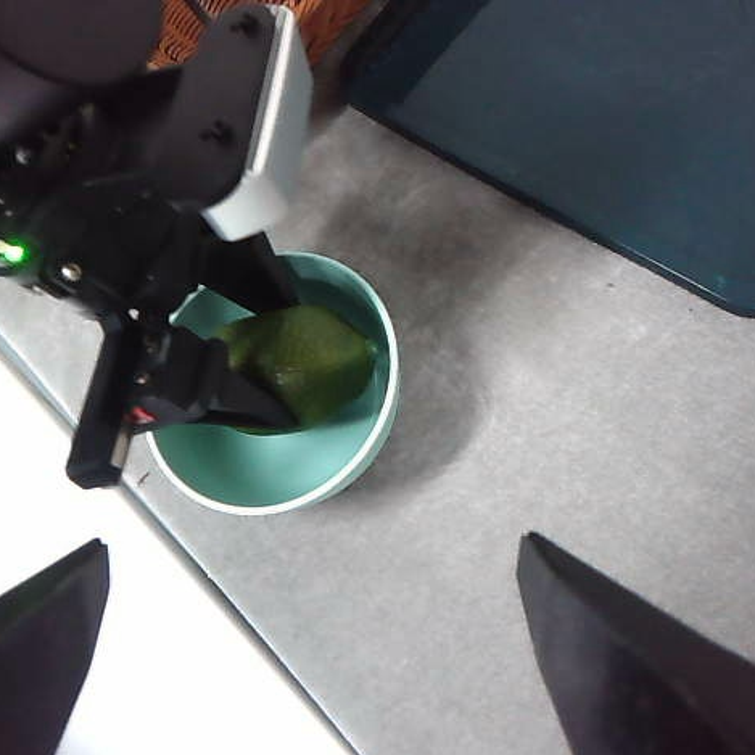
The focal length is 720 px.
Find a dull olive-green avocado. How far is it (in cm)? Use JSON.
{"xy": [298, 353], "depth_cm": 29.5}
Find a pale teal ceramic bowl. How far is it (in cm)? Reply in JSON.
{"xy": [239, 474], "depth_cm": 34.2}
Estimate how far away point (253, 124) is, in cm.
19.5
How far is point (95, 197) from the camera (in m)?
0.21
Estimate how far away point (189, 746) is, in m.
0.33
